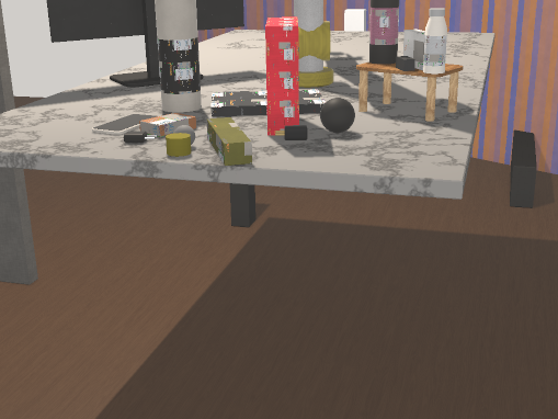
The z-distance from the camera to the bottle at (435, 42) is 1.52 meters.
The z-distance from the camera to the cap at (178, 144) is 1.36 meters.
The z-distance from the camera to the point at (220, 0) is 2.15 meters.
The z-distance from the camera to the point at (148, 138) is 1.45 meters.
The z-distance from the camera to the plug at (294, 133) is 1.44 meters.
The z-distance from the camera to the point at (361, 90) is 1.66 meters.
